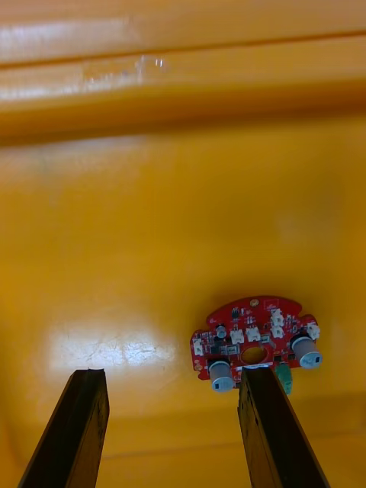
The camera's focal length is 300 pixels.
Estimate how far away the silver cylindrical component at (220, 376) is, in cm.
20.5
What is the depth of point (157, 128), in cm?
17.6
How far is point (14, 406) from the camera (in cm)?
23.5
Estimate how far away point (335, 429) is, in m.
0.26
